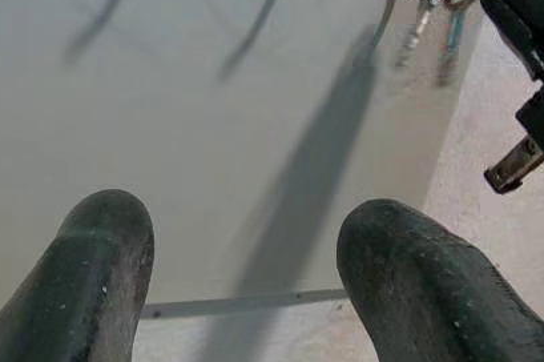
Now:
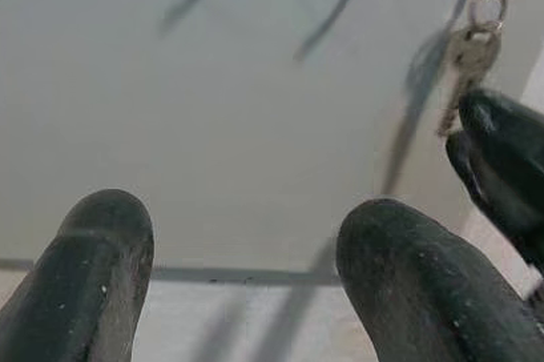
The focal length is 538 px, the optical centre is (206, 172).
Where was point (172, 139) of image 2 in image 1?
[91, 175]
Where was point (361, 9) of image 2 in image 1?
[282, 22]
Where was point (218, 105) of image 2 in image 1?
[139, 135]
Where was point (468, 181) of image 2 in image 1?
moved
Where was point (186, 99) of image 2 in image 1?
[102, 131]
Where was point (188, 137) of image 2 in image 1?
[109, 172]
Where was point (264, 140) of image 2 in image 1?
[192, 166]
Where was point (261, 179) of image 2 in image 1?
[194, 206]
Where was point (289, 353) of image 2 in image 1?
out of view
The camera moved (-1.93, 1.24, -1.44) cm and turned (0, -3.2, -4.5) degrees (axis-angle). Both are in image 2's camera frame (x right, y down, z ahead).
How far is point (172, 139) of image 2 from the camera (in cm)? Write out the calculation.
Same point in image 1: (91, 175)
Lens distortion: small
Corrected for the turn = (91, 175) rotated by (0, 3.2, 4.5) degrees = (122, 167)
Shift in x = 122 - 172 = -50 px
Pixels from centre = 122 - 206 = -84 px
Depth = (focal length * move right - pixels from centre * move ahead) / shift = (538 * (-1.93) - (-84) * (-1.44)) / (-50) = (-1038.34 - 120.96) / (-50) = -1159.3 / (-50) = 23.2 cm
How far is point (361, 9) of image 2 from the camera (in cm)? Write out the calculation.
Same point in image 1: (282, 22)
Lens distortion: small
Corrected for the turn = (282, 22) rotated by (0, 3.2, 4.5) degrees = (325, 28)
Shift in x = 325 - 361 = -36 px
Pixels from centre = 325 - 206 = 119 px
Depth = (focal length * move right - pixels from centre * move ahead) / shift = (538 * (-1.93) - 119 * (-1.44)) / (-36) = (-1038.34 - (-171.36)) / (-36) = -866.98 / (-36) = 24.1 cm
